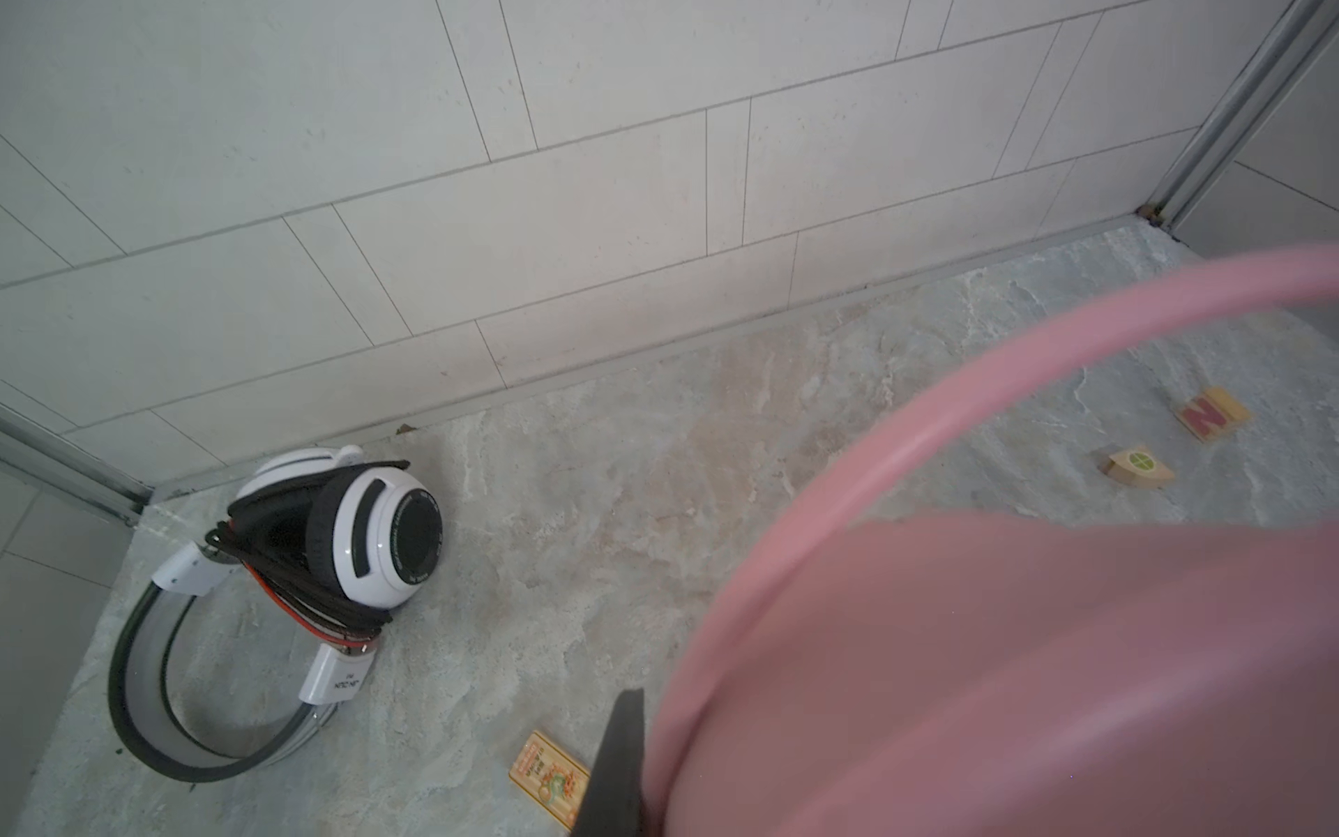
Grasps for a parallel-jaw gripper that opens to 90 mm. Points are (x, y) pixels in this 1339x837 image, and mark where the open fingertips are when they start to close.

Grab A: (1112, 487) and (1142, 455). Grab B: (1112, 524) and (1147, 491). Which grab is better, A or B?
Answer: A

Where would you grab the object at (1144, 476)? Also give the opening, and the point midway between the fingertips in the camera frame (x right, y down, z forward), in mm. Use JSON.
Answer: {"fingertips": [[1094, 443], [1176, 509]], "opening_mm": 64, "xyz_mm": [383, 22, 368]}

